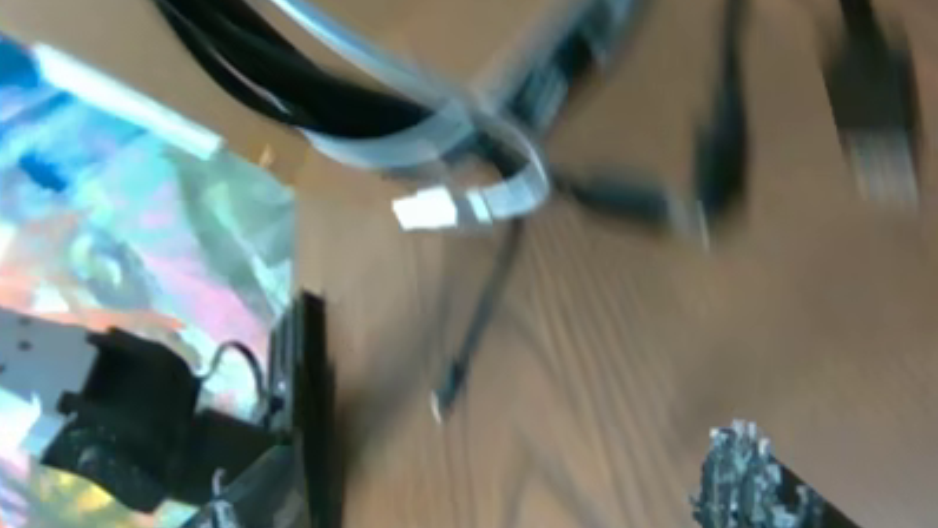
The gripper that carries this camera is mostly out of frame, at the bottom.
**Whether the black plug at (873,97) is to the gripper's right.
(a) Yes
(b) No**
a

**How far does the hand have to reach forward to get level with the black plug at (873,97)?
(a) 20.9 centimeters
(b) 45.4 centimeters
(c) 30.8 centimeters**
a

